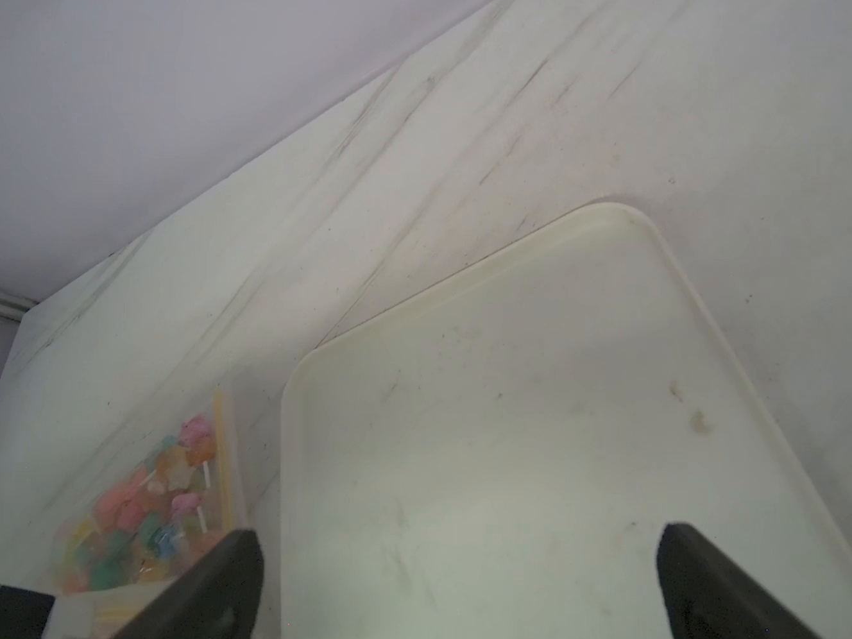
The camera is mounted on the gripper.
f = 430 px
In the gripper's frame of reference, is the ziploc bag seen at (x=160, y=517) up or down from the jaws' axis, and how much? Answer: down: 0.190 m
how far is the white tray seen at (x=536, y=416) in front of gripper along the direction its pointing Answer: 0.123 m
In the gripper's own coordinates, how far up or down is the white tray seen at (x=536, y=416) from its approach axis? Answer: down: 0.068 m
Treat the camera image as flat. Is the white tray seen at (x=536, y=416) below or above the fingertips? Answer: above
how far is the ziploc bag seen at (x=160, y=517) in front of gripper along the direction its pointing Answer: 0.158 m
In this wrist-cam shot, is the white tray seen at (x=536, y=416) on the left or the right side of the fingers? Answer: right
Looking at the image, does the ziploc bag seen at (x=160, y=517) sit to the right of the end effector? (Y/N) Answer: N
